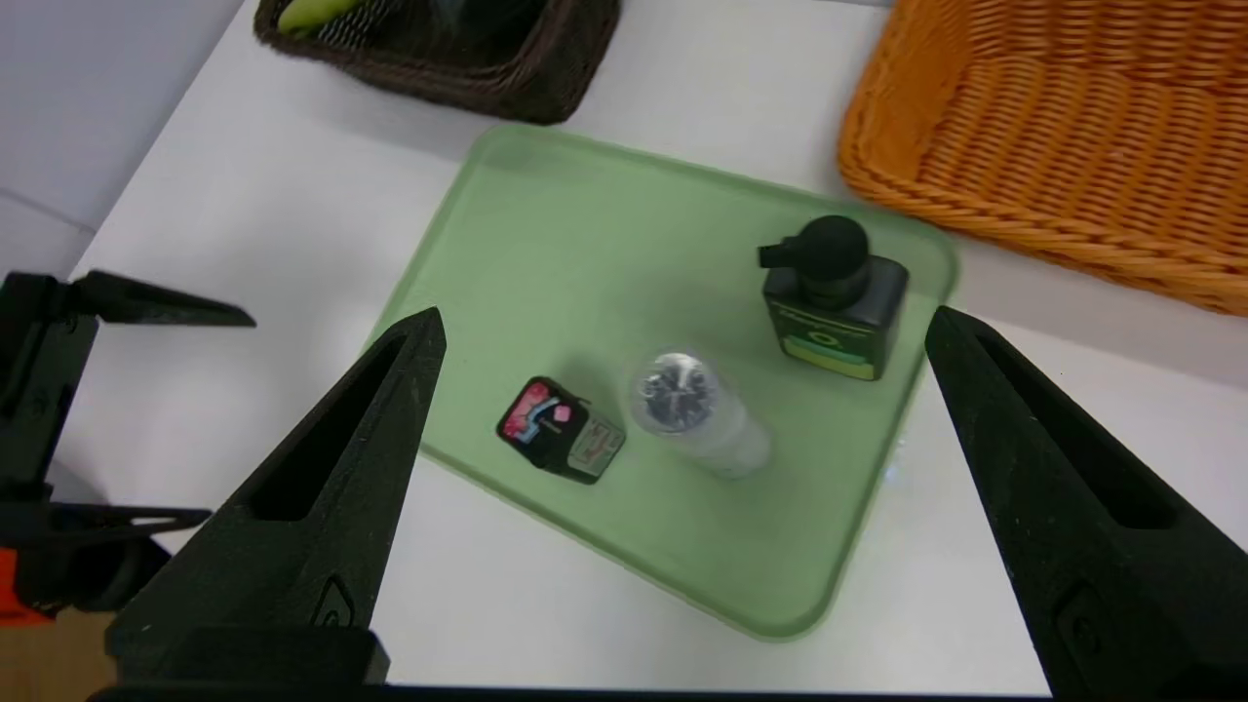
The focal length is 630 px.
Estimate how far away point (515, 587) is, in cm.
41.0
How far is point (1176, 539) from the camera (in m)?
0.070
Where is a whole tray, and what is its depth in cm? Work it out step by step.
Pixel: (604, 254)
Endpoints: (574, 536), (719, 171)
Size in the image = √((719 − 574)² + (536 − 171)²) = 393 px
Real size ≈ 27.0 cm
Depth = focal length × real size ÷ size in the image = 630 × 27.0 ÷ 393 = 43.3 cm
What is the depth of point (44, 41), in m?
0.595
